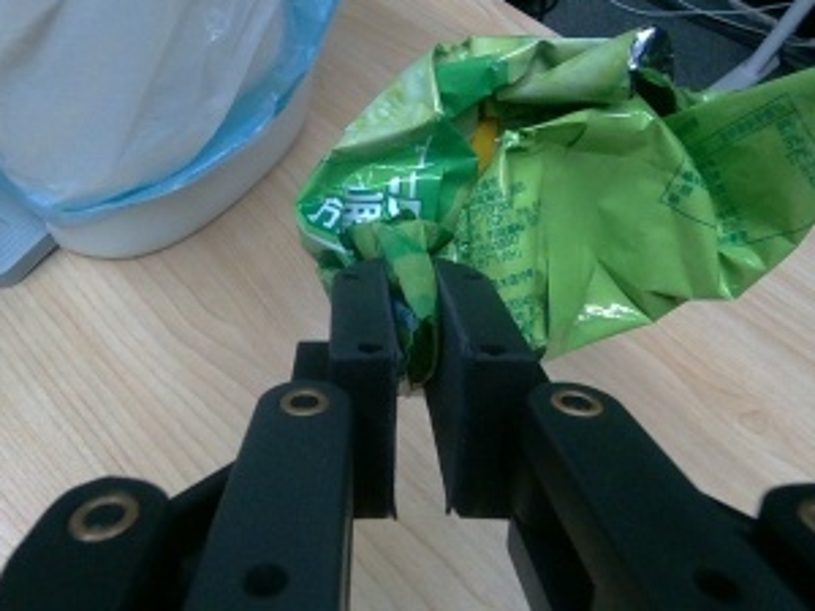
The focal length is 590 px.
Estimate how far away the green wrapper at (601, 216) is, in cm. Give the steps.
Physical span ~ 6.4 cm
Edges: (543, 38), (637, 325)
Apparent span = sqrt((637 - 543)**2 + (325 - 38)**2) = 302 px
Depth = focal length * physical span / apparent span = 590 * 6.4 / 302 = 12.5 cm
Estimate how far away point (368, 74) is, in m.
0.389
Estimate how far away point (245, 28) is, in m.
0.195
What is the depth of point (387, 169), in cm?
12.7
